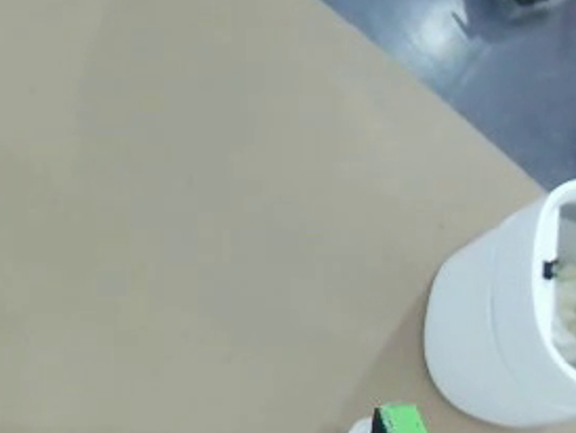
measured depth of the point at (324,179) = 55.6 centimetres.
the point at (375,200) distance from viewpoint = 56.3 centimetres.
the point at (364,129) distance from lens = 58.2 centimetres.
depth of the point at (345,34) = 60.9 centimetres.
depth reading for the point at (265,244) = 52.5 centimetres.
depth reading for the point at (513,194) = 60.5 centimetres.
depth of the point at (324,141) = 56.7 centimetres.
